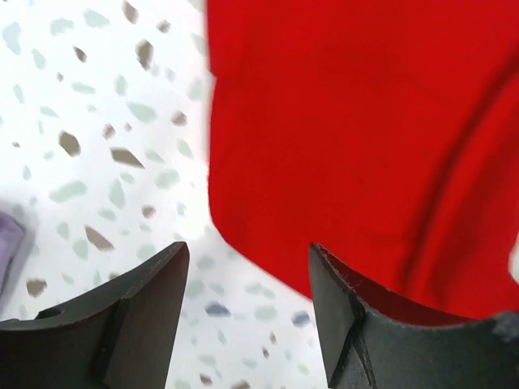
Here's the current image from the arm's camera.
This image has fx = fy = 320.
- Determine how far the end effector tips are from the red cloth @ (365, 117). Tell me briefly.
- Approximately 147 mm.
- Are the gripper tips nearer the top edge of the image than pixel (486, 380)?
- Yes.
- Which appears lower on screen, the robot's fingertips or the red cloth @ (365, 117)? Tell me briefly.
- In the picture, the robot's fingertips appear lower than the red cloth @ (365, 117).
